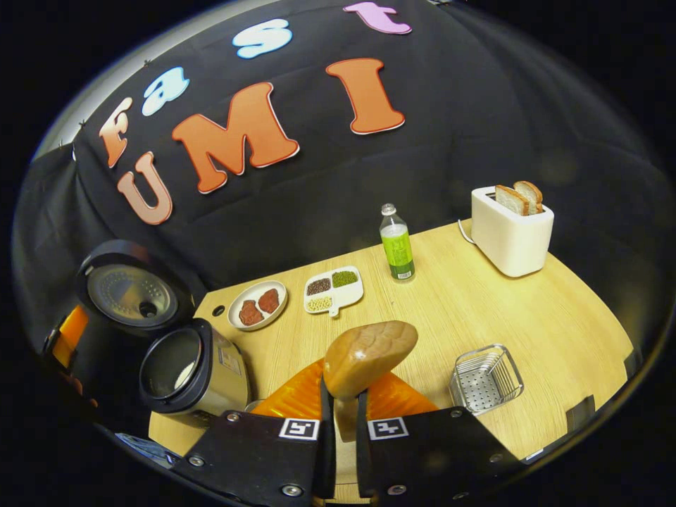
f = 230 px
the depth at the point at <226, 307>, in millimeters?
688

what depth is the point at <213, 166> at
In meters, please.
0.574

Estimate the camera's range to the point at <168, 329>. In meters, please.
0.362

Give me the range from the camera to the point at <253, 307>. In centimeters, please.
60.9

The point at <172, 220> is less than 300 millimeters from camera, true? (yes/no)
No.

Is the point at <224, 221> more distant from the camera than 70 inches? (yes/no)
No.

